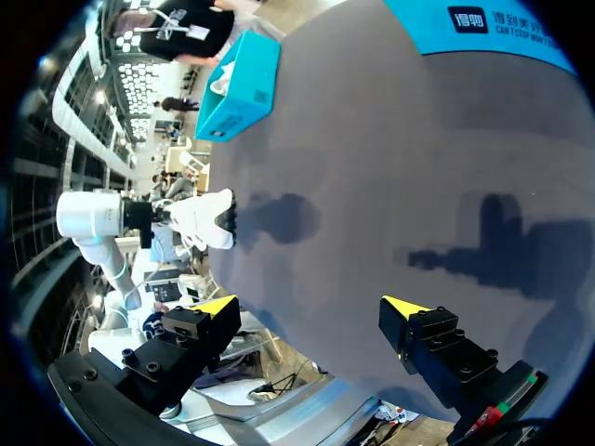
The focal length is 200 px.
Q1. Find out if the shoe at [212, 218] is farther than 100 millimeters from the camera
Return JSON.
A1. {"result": true}

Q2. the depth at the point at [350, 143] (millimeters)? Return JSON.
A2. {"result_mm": 307}

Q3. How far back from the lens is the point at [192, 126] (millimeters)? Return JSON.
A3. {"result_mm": 4756}

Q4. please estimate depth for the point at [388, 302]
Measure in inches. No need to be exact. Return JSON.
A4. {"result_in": 4}

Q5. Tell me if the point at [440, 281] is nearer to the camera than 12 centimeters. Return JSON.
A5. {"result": false}

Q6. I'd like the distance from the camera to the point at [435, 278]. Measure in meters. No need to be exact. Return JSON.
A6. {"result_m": 0.22}

